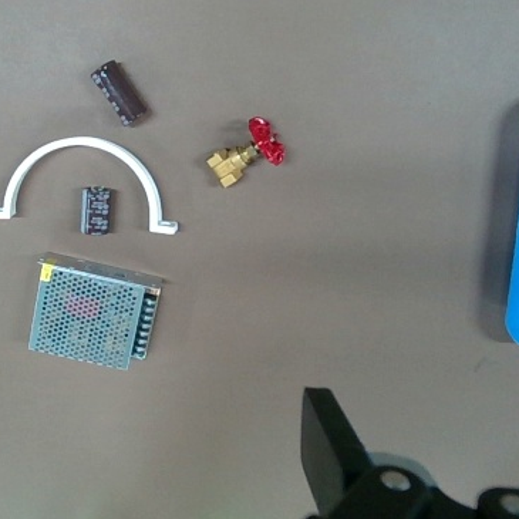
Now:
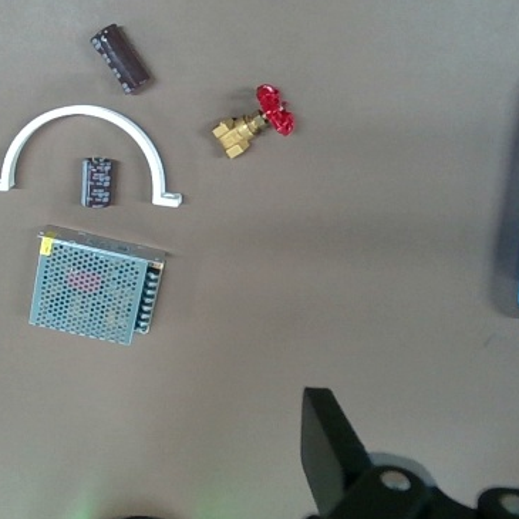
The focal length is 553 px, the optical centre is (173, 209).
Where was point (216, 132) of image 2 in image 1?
[211, 163]
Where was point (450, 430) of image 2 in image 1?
[444, 455]
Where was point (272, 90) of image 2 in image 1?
[263, 122]
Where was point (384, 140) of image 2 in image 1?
[371, 169]
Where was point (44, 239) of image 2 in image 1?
[44, 266]
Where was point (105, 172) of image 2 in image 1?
[104, 201]
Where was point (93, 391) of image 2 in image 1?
[90, 417]
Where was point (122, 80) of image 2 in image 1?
[121, 113]
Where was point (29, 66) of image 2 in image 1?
[32, 99]
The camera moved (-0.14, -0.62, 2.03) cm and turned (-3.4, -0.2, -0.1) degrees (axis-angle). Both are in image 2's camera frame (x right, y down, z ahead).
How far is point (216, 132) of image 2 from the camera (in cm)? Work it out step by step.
Match in image 1: (211, 163)
Lens distortion: small
Without the rotation = (211, 163) rotated by (3.4, 0.2, 0.1) degrees = (213, 130)
Shift in x = 213 - 216 = -3 px, too small to triangulate
Depth by eye ≈ 53.2 cm
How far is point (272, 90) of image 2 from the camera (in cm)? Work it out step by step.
Match in image 1: (263, 122)
Lens distortion: small
Without the rotation = (263, 122) rotated by (3.4, 0.2, 0.1) degrees = (266, 88)
Shift in x = 266 - 272 = -6 px, too small to triangulate
Depth by eye ≈ 51.2 cm
